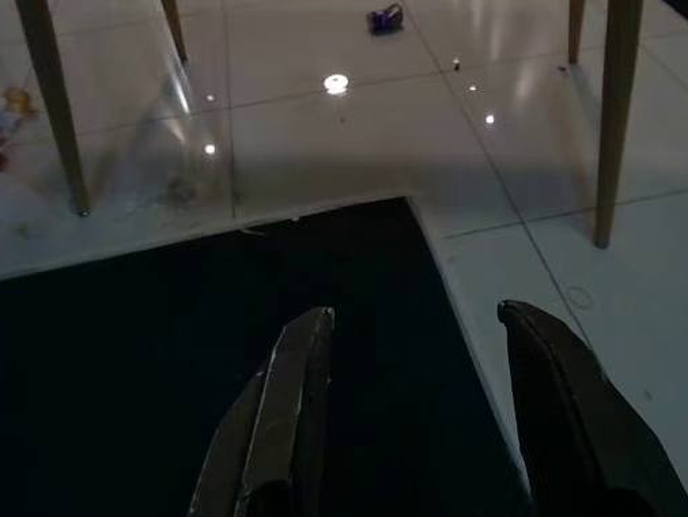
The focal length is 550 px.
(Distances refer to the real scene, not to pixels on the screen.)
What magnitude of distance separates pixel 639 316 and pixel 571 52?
0.698 m

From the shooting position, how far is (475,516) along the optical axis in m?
0.706

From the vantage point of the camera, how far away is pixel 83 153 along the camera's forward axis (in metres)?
1.248

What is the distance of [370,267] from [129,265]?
17.09 inches

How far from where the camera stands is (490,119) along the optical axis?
1.187 meters

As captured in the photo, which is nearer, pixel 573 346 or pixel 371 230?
pixel 573 346

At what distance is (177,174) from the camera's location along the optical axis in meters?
1.174

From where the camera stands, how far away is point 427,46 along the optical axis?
1.386 m

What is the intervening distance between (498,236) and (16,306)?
85.0 centimetres

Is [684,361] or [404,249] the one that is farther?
[404,249]

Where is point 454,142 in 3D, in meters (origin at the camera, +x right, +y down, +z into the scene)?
(0.233, -0.245, 1.151)

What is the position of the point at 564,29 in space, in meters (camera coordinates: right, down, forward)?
(0.568, -0.589, 1.378)

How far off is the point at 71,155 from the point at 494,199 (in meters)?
0.781

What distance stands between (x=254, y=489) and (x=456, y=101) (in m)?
1.258

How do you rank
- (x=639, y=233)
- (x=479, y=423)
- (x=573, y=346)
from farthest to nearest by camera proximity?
(x=639, y=233) → (x=479, y=423) → (x=573, y=346)

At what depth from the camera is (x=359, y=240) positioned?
100.5 centimetres

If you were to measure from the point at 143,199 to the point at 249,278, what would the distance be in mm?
326

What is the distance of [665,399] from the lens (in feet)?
2.554

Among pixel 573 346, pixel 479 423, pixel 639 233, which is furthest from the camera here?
pixel 639 233

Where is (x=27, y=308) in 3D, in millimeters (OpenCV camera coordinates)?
(-542, 85, 988)

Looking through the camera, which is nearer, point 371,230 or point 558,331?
point 558,331

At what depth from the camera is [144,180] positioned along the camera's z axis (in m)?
1.171

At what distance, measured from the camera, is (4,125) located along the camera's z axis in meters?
1.277
